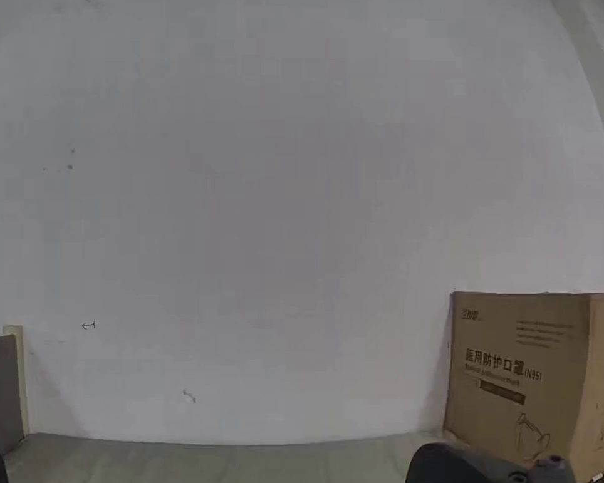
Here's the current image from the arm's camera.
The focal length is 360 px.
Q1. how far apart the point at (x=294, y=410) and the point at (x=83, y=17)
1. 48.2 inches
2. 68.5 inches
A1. 2.

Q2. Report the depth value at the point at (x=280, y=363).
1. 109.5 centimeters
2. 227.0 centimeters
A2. 1.

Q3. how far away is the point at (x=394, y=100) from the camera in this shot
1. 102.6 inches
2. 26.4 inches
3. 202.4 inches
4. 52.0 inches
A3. 4.

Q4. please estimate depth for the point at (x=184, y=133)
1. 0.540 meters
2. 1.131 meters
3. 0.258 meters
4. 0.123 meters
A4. 2.

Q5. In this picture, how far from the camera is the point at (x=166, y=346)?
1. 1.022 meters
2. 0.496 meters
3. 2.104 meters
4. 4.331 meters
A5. 1.

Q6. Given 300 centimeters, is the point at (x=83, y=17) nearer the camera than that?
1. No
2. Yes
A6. 2.

